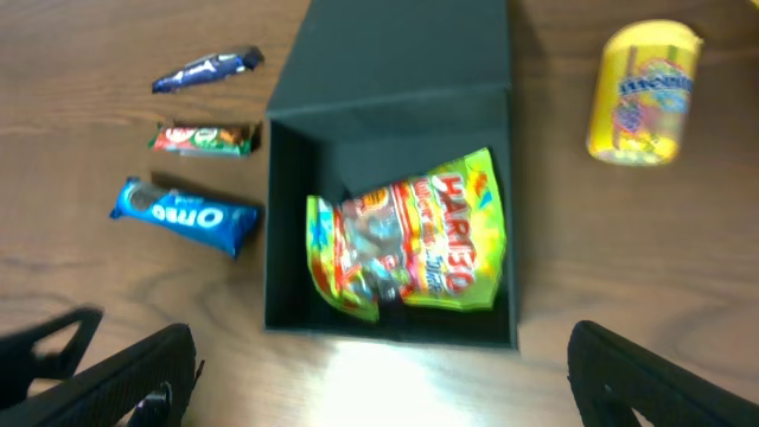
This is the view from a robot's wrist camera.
Input: Tell me the along-axis distance from the gripper's tips to the small yellow canister. I need it in centimetres. Number only.
Output: 20.0
Input: To center the gripper on the small yellow canister, go left or right?
Output: right
Input: how far r the fingers from the blue Oreo packet seen at (x=215, y=223)
I need it in centimetres. Number only.
Output: 34.0
Input: In the left-right direction, how far is the green packet seen at (x=407, y=244) from the fingers, in centimetres? Number only. Count right as positive.
Output: 2.5
Input: Still short of the green packet seen at (x=407, y=244) after the jaws advance 15 cm straight ahead?
Output: Yep
